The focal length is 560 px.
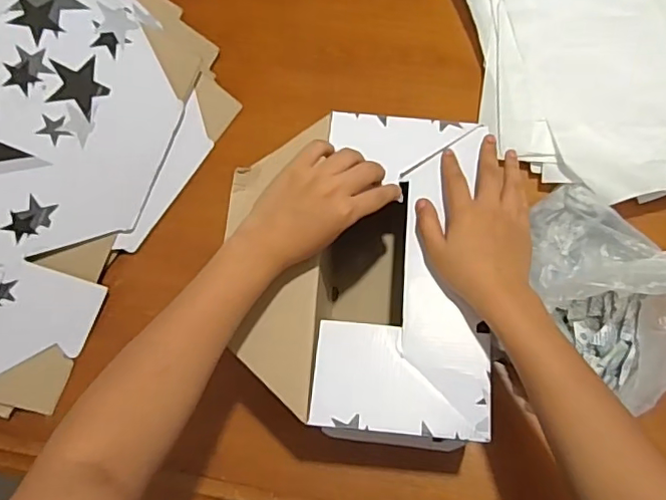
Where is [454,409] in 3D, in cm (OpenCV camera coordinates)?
(9.8, 12.7, 44.5)

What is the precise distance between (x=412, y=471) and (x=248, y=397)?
17.7 centimetres

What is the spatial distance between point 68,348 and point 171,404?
0.937 feet

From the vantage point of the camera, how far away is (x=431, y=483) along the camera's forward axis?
1.752 feet

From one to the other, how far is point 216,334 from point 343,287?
21.9cm

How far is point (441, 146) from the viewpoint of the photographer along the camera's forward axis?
514mm

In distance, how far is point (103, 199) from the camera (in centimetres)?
61.3

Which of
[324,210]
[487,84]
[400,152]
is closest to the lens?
[324,210]

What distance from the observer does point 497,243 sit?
44.7 cm

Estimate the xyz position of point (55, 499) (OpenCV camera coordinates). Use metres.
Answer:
(-0.150, 0.136, 0.316)

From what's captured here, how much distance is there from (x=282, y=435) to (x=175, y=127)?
35.6cm

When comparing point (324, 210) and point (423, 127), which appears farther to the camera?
point (423, 127)

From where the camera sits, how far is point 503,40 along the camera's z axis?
64.4cm

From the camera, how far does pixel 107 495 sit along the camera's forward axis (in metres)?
0.33

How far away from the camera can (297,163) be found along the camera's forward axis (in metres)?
0.46

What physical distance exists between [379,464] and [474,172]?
29.3cm

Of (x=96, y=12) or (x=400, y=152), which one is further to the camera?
(x=96, y=12)

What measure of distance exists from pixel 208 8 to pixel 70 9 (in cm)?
18.1

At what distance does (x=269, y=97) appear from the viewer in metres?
0.69

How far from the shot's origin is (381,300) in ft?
1.92

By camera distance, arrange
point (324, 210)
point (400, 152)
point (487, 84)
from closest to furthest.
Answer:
point (324, 210) → point (400, 152) → point (487, 84)

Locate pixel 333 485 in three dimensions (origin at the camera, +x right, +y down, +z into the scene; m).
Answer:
(0.001, 0.227, 0.542)

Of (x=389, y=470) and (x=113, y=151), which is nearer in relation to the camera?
(x=389, y=470)
